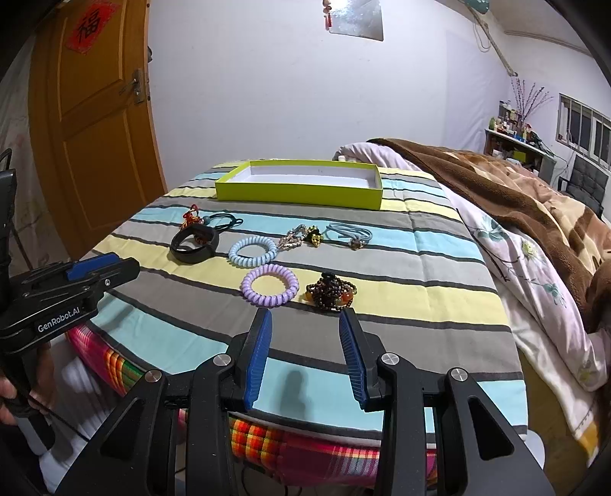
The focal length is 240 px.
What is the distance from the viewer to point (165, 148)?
1158 millimetres

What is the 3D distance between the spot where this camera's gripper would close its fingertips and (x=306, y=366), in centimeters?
4.6

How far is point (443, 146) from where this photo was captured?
1.569 m

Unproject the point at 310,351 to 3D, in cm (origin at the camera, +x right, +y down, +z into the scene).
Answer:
(0.5, 6.9, 16.2)

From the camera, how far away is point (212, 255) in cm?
25.9

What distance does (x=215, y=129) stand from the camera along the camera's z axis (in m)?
1.187

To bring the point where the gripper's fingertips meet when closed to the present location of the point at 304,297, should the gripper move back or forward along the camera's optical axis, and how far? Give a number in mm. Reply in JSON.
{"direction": "forward", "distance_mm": 78}

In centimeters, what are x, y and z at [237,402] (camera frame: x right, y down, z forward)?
(-2.2, 4.7, 6.4)

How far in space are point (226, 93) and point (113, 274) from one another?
137.4 cm

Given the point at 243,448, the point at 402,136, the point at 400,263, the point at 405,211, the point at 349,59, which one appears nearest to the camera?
the point at 243,448

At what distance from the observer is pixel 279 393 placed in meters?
0.134

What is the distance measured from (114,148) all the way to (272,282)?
123.0 centimetres

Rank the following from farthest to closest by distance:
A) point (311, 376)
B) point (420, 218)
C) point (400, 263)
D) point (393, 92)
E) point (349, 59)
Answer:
point (393, 92) > point (349, 59) > point (420, 218) > point (400, 263) > point (311, 376)

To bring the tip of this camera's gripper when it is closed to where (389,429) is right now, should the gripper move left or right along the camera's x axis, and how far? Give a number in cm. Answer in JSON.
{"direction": "right", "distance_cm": 2.2}

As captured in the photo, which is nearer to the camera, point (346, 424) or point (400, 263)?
point (346, 424)

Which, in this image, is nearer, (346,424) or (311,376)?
(346,424)

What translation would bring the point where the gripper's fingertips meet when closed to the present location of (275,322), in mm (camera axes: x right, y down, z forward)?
(-24, 17, 55)

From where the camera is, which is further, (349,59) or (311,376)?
(349,59)

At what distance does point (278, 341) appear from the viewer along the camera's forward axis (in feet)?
0.554

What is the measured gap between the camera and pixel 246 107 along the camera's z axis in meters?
1.155

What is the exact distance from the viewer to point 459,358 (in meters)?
0.142

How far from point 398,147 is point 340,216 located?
0.570 m

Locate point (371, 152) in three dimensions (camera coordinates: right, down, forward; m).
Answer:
(0.229, -0.354, 0.718)

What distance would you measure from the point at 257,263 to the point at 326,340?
113mm

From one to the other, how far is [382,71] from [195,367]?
1.769m

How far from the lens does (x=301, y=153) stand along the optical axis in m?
1.404

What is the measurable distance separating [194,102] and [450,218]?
1413 millimetres
